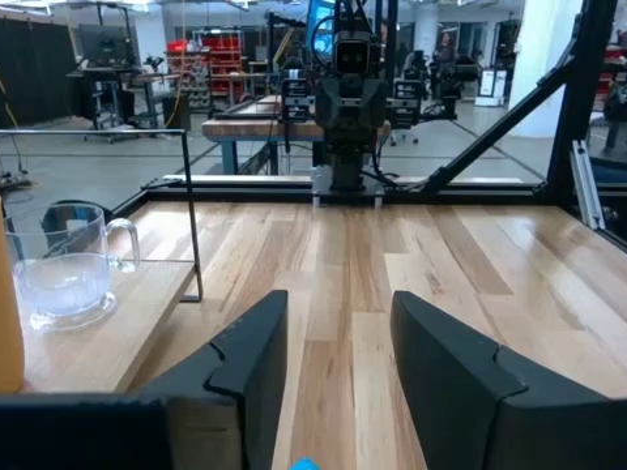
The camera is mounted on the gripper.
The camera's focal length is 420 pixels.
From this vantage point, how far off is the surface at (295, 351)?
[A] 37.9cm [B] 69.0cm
[A] 37.9cm
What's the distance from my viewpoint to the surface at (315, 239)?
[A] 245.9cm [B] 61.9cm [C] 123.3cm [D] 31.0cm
[B] 61.9cm
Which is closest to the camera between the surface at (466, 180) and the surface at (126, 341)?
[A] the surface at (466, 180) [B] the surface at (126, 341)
[B] the surface at (126, 341)
